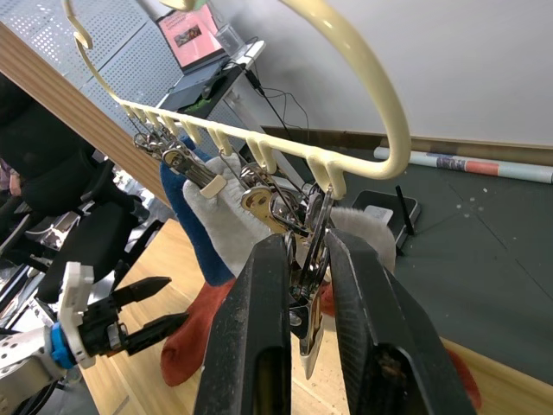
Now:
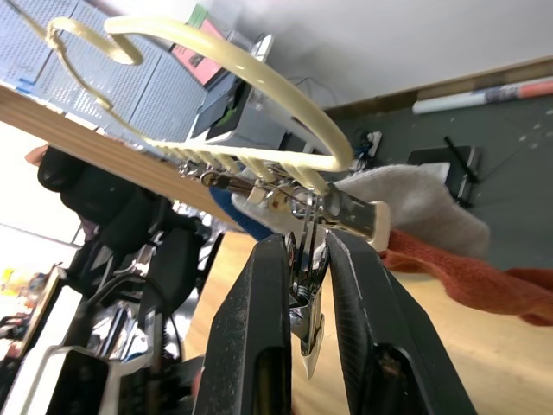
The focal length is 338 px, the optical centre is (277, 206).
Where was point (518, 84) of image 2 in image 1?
[465, 158]
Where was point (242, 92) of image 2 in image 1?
[221, 85]
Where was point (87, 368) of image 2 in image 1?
out of view
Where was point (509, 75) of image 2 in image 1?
[460, 148]
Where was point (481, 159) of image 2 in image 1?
[420, 215]
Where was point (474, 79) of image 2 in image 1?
[432, 143]
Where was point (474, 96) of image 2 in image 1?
[428, 157]
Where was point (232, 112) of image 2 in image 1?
[205, 102]
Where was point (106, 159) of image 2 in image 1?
[61, 105]
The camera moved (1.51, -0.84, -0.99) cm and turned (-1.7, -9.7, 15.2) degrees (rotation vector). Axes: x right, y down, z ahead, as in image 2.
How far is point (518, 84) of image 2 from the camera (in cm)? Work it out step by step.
Same point in image 1: (465, 158)
Lens distortion: small
Without the rotation = (465, 158) rotated by (1.7, 9.7, -15.2) degrees = (526, 80)
Parallax in x = 526 - 518 = 8 px, too small to triangulate
Depth ≈ 103.9 cm
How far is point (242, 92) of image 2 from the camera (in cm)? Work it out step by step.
Same point in image 1: (221, 85)
Lens distortion: small
Without the rotation = (221, 85) rotated by (1.7, 9.7, -15.2) degrees = (247, 88)
Parallax in x = 247 - 242 = 5 px, too small to triangulate
Depth ≈ 115.3 cm
